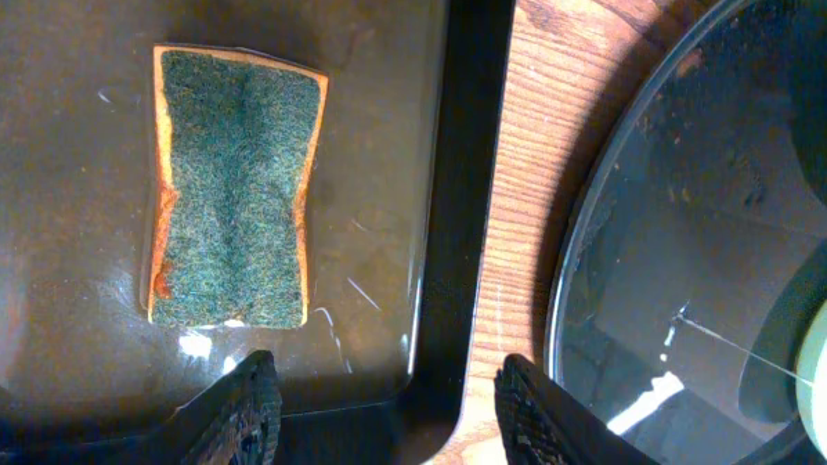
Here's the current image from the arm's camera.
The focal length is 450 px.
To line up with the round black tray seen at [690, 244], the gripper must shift right.
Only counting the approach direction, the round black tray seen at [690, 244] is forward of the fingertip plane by 14 cm.
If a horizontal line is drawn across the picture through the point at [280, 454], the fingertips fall above it.
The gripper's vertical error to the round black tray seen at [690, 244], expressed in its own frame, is 5 cm down.
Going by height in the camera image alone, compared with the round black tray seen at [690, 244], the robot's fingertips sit lower.
